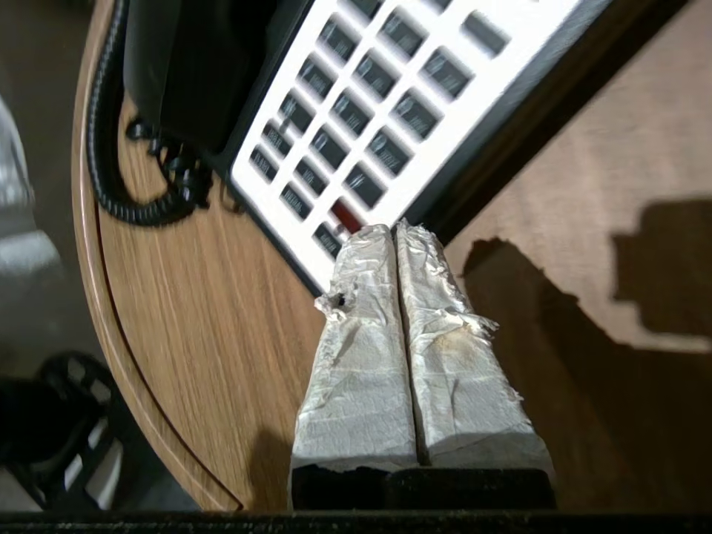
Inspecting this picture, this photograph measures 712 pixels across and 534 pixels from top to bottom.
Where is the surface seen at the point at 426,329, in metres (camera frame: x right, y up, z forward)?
(0.013, -0.012, 0.088)

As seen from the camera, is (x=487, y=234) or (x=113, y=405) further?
(x=113, y=405)

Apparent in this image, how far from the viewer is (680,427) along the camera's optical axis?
159 millimetres

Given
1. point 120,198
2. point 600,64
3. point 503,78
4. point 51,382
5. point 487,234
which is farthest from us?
point 51,382

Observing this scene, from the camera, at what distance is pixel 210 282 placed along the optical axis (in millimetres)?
263

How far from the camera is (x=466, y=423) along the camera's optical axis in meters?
0.07

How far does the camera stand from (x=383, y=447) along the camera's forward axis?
0.226 feet

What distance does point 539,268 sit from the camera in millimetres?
178

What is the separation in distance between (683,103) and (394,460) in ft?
0.50

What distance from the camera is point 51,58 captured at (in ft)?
1.45

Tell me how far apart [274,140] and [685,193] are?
14.4cm

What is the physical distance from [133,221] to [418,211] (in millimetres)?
188

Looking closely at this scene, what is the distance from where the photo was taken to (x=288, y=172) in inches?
7.31

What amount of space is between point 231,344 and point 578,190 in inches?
7.33

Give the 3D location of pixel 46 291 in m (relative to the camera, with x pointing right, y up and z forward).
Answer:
(-0.360, -0.028, 0.544)

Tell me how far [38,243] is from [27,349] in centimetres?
15.9

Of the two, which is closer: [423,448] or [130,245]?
[423,448]

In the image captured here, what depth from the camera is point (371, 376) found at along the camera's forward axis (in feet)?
0.26

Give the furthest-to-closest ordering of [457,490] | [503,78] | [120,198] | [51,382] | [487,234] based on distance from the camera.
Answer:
[51,382] → [120,198] → [487,234] → [503,78] → [457,490]

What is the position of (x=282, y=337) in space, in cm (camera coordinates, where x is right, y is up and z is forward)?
(-3.8, -3.6, 24.1)

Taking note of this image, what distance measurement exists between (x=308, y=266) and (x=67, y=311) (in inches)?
20.48

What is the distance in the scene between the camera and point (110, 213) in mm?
280

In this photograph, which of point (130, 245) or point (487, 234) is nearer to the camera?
point (487, 234)
